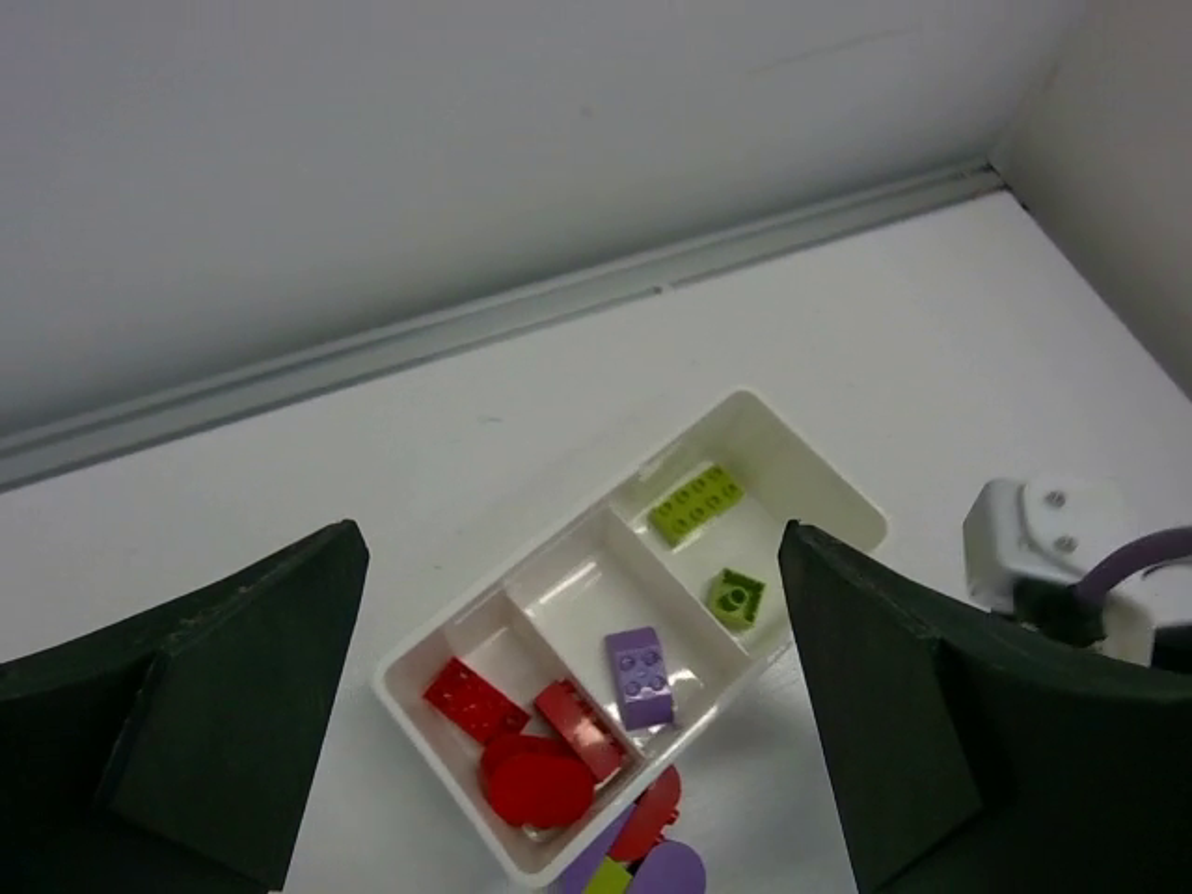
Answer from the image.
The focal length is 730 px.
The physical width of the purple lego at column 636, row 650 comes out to 3 centimetres.
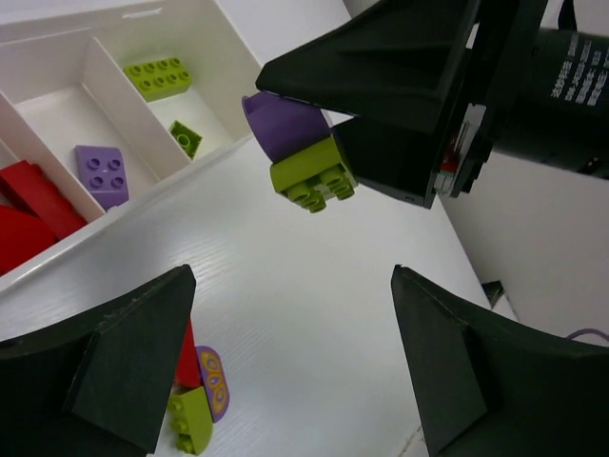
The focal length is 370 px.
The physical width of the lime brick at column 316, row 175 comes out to 3 centimetres.
